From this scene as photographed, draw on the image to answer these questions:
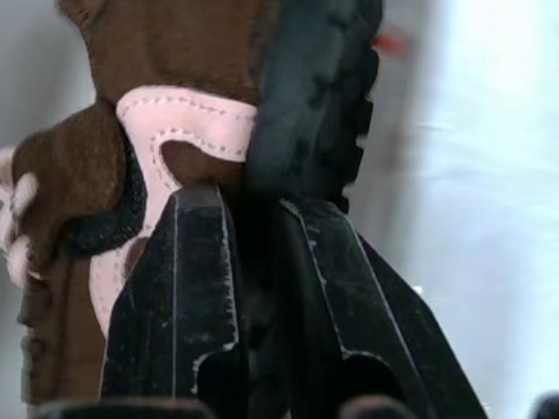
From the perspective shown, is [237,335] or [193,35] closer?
[237,335]

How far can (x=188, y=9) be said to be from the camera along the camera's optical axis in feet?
0.365

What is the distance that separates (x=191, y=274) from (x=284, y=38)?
0.173ft

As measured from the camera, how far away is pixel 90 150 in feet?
0.396

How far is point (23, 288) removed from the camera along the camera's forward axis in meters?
0.135

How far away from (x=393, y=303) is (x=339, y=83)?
0.047m

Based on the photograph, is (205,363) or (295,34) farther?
(295,34)

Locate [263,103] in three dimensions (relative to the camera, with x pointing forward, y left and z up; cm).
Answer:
(10.4, 0.3, 1.8)

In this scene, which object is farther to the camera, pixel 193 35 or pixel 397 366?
pixel 193 35

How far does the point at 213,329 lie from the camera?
6.5 centimetres

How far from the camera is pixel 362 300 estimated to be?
72 mm

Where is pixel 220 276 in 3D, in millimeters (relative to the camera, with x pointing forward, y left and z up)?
(72, 7, -8)

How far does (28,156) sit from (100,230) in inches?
1.11

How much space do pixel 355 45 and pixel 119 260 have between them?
0.203ft

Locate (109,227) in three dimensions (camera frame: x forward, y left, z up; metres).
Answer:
(0.121, 0.035, -0.004)

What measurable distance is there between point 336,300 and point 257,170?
3.7cm

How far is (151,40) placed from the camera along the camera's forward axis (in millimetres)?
112

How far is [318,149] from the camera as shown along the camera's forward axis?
0.343ft

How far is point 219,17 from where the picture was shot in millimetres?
110

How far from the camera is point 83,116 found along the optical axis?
123 millimetres

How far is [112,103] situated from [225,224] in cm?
4.8
